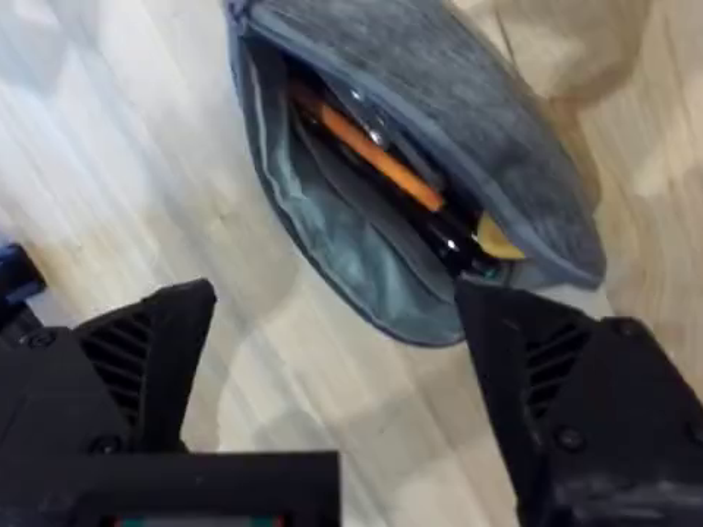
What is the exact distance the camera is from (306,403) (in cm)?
42.5

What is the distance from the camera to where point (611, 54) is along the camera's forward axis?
259 millimetres

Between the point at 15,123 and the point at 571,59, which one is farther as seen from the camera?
the point at 15,123

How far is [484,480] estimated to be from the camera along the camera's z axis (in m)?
0.406

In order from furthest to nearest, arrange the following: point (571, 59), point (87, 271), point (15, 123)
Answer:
point (87, 271)
point (15, 123)
point (571, 59)

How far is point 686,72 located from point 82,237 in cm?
41.0

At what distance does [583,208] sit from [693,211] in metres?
0.089

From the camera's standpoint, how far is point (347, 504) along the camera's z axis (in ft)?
1.519

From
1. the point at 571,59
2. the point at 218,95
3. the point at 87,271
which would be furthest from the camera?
the point at 87,271

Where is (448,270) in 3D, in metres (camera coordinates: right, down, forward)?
(0.053, 0.004, 0.296)

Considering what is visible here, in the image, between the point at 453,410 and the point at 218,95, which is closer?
the point at 218,95

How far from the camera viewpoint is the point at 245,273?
38.5 cm

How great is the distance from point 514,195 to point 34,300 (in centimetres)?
43.6

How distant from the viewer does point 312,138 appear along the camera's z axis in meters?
0.274

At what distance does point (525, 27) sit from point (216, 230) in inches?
9.15

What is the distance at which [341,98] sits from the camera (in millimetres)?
270

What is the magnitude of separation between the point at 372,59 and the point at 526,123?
67mm

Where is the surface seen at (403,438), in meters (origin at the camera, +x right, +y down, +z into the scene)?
(0.039, 0.133, 0.410)

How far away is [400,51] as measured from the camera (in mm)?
206

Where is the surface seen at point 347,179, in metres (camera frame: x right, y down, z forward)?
(-0.002, -0.044, 0.279)

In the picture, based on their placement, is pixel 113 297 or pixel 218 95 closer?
pixel 218 95

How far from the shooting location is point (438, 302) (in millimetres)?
282

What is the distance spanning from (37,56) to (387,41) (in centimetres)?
27.8
